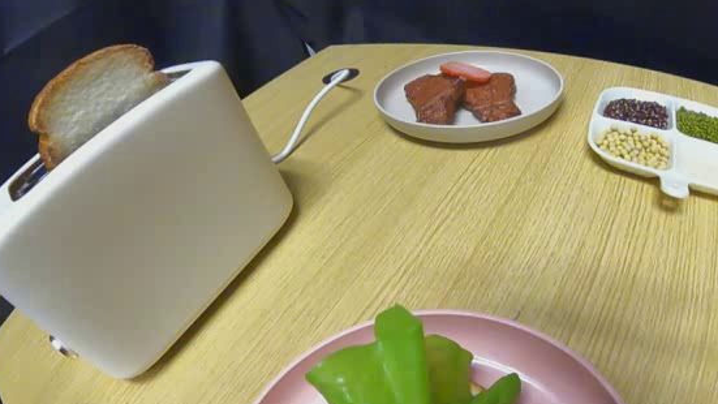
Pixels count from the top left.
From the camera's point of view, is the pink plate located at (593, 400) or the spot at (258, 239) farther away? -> the spot at (258, 239)
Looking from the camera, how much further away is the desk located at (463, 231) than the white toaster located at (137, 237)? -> 6.3 cm
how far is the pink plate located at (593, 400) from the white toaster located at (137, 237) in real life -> 27.4 cm
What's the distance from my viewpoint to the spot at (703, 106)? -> 33.9 cm
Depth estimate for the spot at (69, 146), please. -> 21.2 cm
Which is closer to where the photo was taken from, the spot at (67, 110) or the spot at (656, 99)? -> the spot at (67, 110)
